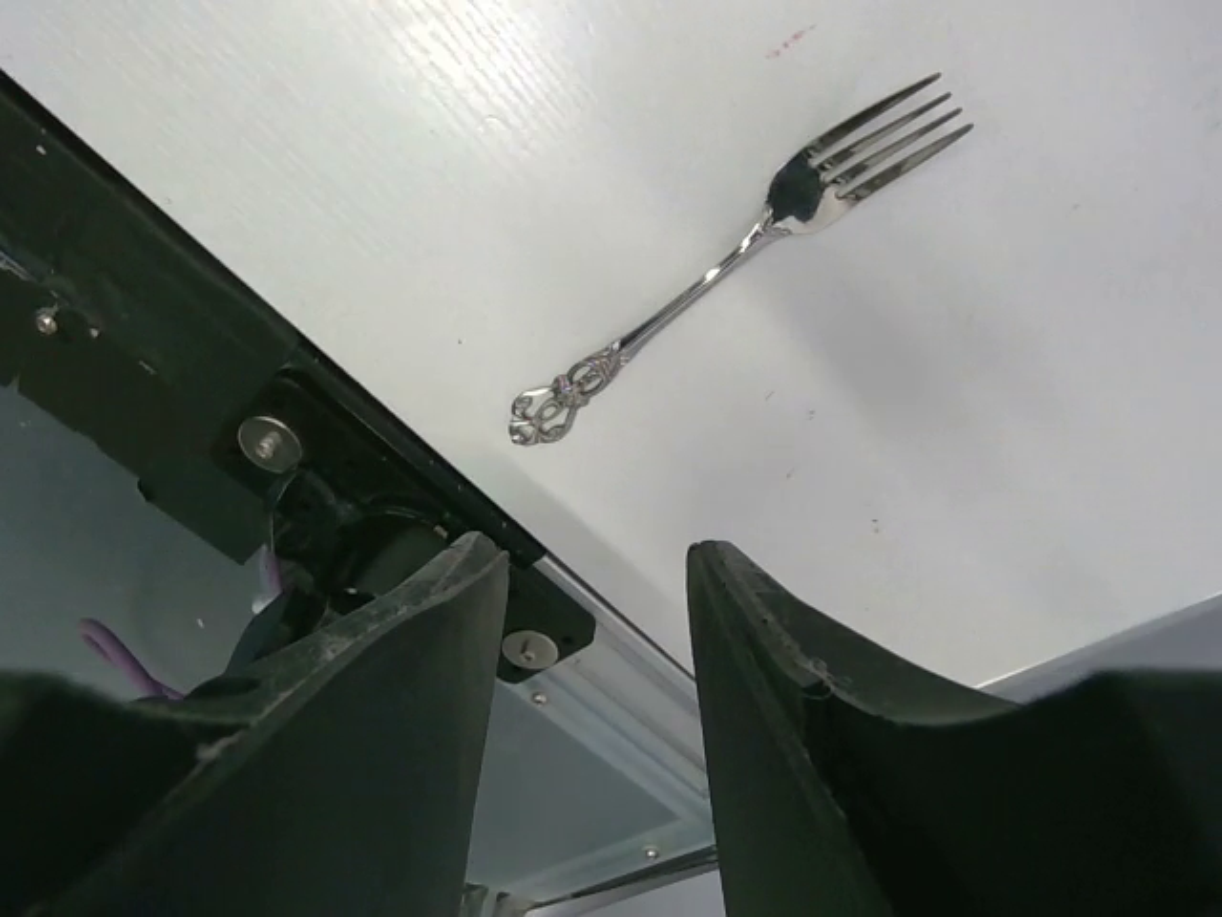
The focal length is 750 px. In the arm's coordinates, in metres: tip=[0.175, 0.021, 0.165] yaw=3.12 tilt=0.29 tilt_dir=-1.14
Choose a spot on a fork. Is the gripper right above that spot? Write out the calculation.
Fork: pixel (829, 176)
Spot straight below the gripper: (653, 262)
Gap right in the image ≈ 0.058 m
Gap up in the image ≈ 0.033 m
Image right, in the arm's axes = (cos(yaw), sin(yaw)) = (cos(3.12), sin(3.12)) = (-1.000, 0.022)
Image up, in the arm's axes = (-sin(yaw), cos(yaw)) = (-0.022, -1.000)
Move = gap right × image right + gap up × image up = 0.058 × (-1.000, 0.022) + 0.033 × (-0.022, -1.000) = (-0.059, -0.032) m
Target = tip + move = (0.175, 0.021) + (-0.059, -0.032) = (0.116, -0.011) m
Length of the move = √((-0.059)² + (-0.032)²) = 0.067 m
Lined up (within 0.02 m)? 0.067 ≥ 0.02, so no
